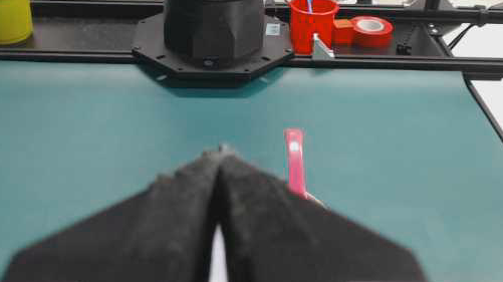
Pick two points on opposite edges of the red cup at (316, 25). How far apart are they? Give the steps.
Actual size ≈ 5.2 cm
Endpoints: (290, 25), (332, 25)
Apparent size = 332 − 290 = 42 px
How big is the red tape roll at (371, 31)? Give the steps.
Actual size ≈ 4.9 cm
Endpoints: (353, 31), (392, 31)
Apparent size = 392 − 353 = 39 px
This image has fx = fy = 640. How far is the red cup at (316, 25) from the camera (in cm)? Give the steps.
Distance = focal length × actual size ÷ apparent size = 640 × 5.2 ÷ 42 = 79.2 cm
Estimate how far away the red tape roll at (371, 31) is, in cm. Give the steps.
Distance = focal length × actual size ÷ apparent size = 640 × 4.9 ÷ 39 = 80.4 cm
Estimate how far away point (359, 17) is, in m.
0.868
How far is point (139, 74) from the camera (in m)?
0.732
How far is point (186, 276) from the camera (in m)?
0.076
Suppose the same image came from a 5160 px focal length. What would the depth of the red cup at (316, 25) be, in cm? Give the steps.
Distance = focal length × actual size ÷ apparent size = 5160 × 5.2 ÷ 42 = 638.9 cm
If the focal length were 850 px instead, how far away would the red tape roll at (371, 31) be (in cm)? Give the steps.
Distance = focal length × actual size ÷ apparent size = 850 × 4.9 ÷ 39 = 106.8 cm
